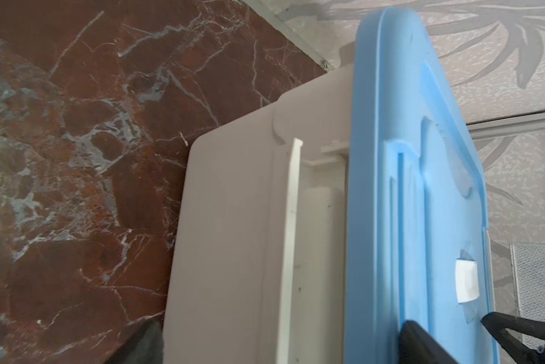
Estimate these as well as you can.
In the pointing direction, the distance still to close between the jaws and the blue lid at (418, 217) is 0.045 m.
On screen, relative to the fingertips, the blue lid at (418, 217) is higher.
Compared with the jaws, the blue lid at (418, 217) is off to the right.
